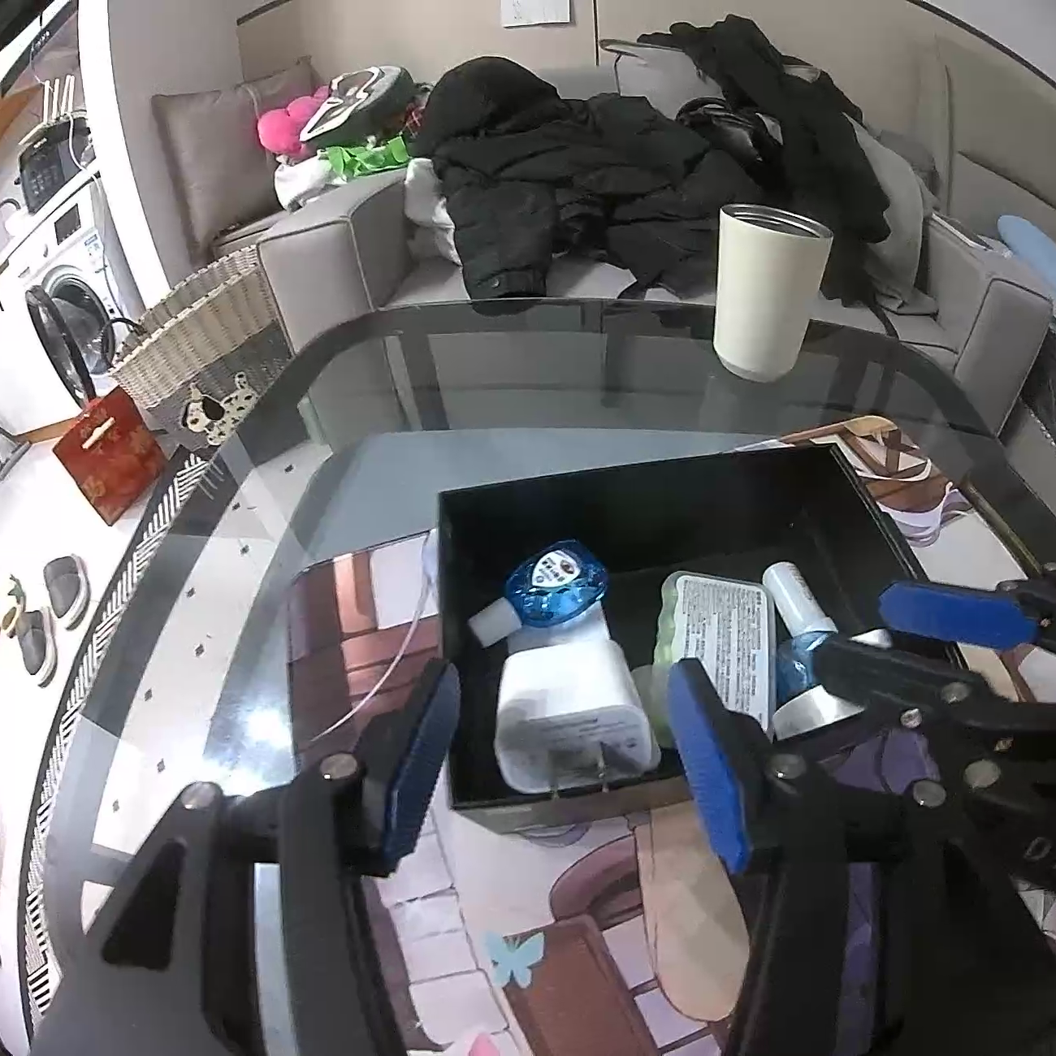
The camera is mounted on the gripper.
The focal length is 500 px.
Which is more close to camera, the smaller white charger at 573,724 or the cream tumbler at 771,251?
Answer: The smaller white charger.
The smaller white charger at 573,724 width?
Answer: Roughly 4.0 centimeters.
